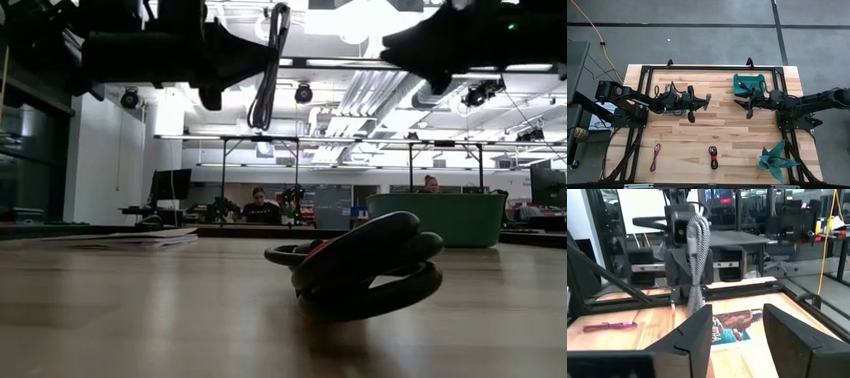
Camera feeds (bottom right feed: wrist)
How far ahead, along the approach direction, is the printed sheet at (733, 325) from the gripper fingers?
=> around 0.34 m
